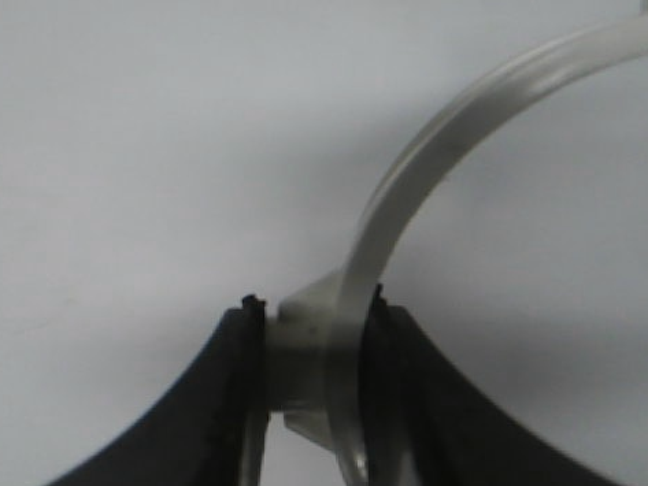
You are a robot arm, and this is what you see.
### the depth at the surface at (217, 357)?
A. 64 mm B. 103 mm C. 39 mm
B

### the depth at the surface at (404, 186)?
A. 198 mm B. 332 mm C. 118 mm
C

### the depth at the surface at (455, 86)?
A. 225 mm B. 111 mm C. 454 mm D. 917 mm
A

### the depth at the surface at (377, 108)?
A. 226 mm B. 111 mm
A

### the depth at the surface at (439, 316)?
A. 1037 mm B. 488 mm C. 230 mm D. 108 mm
C

